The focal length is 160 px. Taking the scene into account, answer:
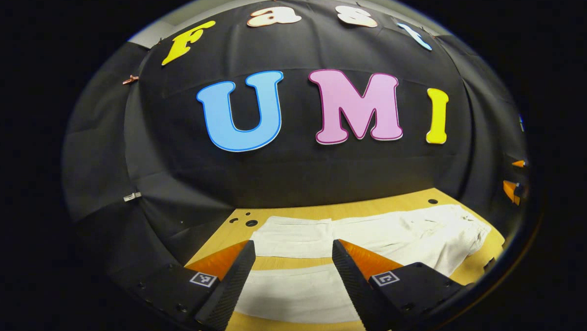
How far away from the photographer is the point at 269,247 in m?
0.414

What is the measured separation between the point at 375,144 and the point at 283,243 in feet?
1.505

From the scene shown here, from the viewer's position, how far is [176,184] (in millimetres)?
533

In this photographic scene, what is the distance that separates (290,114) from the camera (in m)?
0.426

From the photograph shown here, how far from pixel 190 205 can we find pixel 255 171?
373 millimetres

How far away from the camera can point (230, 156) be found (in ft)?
1.615

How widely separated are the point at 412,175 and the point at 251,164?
0.614 metres

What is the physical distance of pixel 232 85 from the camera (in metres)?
0.392

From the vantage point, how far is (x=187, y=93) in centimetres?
39.7

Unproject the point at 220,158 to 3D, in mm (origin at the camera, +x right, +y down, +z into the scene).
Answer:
(-253, -28, 496)

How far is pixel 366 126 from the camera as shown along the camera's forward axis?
42.6 cm

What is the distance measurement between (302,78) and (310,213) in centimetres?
54.6

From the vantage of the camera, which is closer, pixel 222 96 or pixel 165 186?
pixel 222 96

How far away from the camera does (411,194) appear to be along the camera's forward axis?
568 mm

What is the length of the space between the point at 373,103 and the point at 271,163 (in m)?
0.390

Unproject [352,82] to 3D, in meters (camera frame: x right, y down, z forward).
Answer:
(0.177, -0.288, 0.388)

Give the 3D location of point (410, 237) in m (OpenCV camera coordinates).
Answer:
(0.364, 0.246, 0.330)

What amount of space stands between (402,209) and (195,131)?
838 millimetres

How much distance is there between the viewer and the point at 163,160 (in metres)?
0.493

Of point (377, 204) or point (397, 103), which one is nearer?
point (397, 103)
